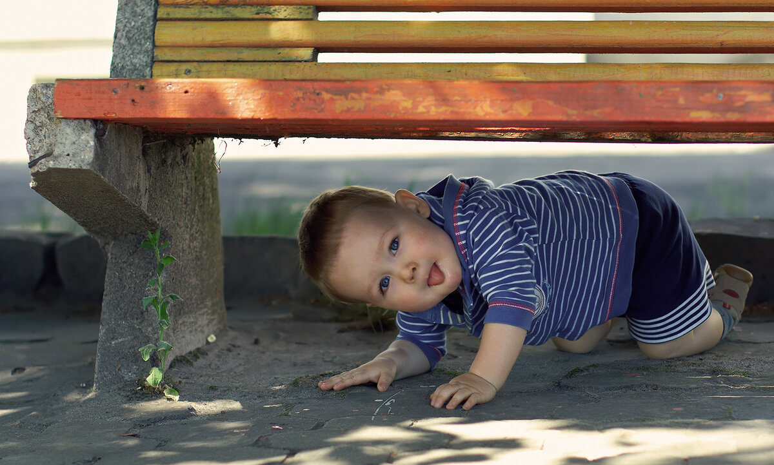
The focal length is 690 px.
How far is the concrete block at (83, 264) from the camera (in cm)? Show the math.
Edges: (80, 234), (80, 301)
Real size ≈ 35.6 cm
Size in pixels = 301 - 234 = 67 px
Distance = focal length · real size / size in pixels = 690 · 35.6 / 67 = 366.6 cm
